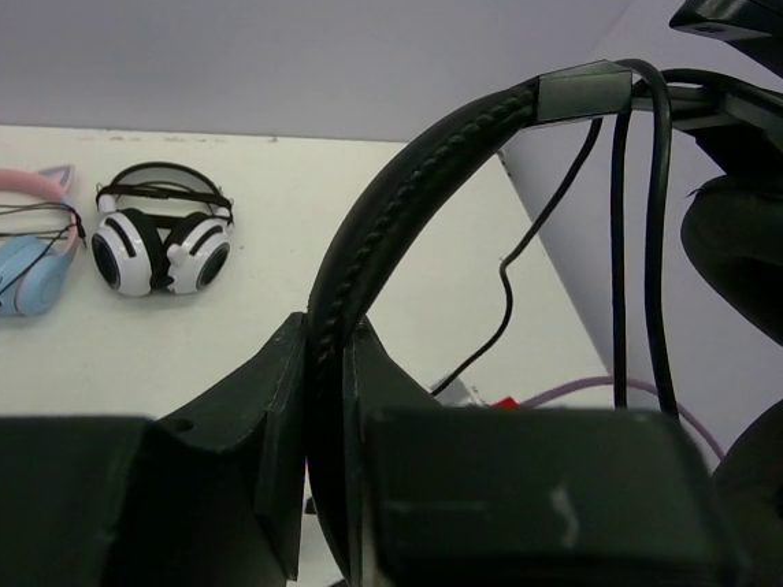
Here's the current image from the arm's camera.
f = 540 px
If x were measured rightward from the left edge, which of the headphones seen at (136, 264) and the image centre would have the higher x, the object or the centre?
The centre.

Would it be wrong to say the headphones is in the right half of the picture?
Yes.

